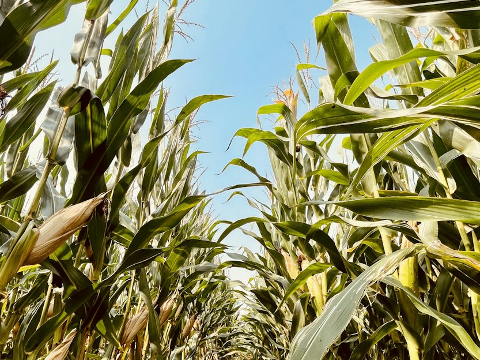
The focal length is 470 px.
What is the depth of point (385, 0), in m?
0.973
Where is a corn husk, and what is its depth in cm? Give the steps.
Pixel: (61, 228)
Edges: (22, 264), (105, 192)
Size in pixels = √((105 - 22)² + (264 - 192)²) = 110 px
Actual size ≈ 25.4 cm
Distance from the camera = focal length · actual size / size in pixels = 470 · 25.4 / 110 = 108.5 cm
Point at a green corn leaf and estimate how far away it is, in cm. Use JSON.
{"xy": [315, 351], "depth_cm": 83.8}
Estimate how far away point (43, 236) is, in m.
1.063
